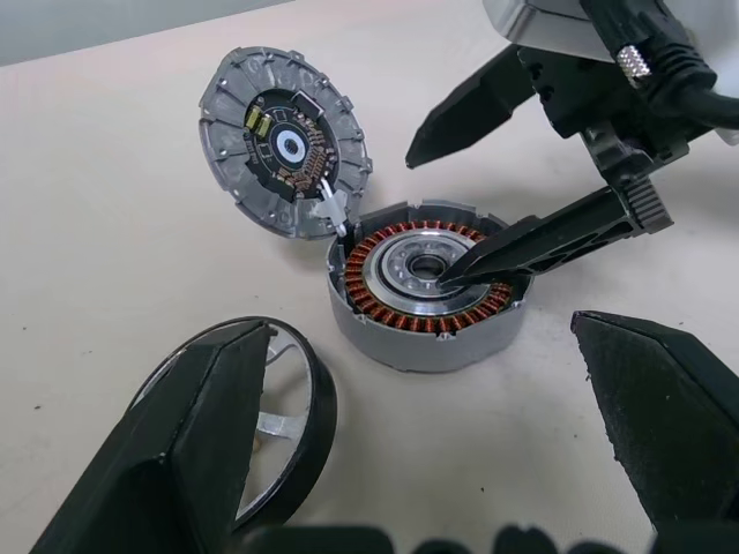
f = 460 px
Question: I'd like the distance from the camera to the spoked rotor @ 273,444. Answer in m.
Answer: 0.170 meters

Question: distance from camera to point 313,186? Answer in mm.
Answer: 217 millimeters

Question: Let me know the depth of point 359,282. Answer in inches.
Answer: 8.0 inches

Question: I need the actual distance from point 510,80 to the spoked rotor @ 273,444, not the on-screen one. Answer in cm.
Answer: 17.8 centimeters

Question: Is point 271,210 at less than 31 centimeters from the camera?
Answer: Yes

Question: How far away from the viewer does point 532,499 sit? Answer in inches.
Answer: 6.0 inches

